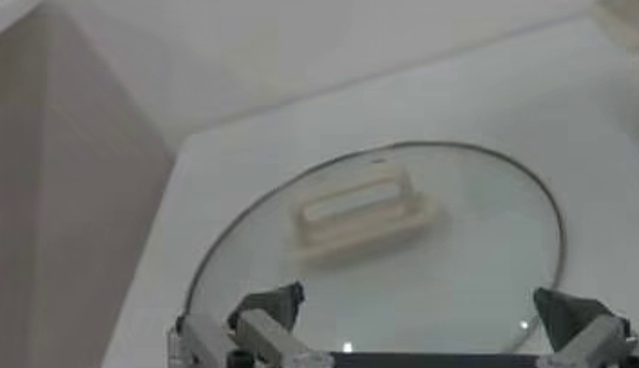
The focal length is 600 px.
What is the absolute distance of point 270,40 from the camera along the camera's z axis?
686 mm

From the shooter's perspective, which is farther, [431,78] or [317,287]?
[431,78]

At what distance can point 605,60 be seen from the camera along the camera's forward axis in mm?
559

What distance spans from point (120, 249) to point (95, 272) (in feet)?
0.183

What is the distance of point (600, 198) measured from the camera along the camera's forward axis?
0.413 metres

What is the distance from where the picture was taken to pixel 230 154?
65.4 cm

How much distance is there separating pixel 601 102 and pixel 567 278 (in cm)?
21.4

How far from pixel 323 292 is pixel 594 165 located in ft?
0.753

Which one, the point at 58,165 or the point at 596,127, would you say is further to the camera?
the point at 58,165

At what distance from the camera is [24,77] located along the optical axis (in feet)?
2.343

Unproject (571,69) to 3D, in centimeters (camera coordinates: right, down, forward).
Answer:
(25.2, -11.4, 56.5)

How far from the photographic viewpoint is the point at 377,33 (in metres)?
0.678

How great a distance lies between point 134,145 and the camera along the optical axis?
76.0 centimetres

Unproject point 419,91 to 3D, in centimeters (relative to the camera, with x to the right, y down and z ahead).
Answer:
(10.8, -10.0, 63.3)

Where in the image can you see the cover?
[379, 240]

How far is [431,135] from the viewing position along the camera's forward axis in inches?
21.88

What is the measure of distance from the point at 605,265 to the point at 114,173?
1.985 feet

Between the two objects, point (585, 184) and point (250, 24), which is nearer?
point (585, 184)
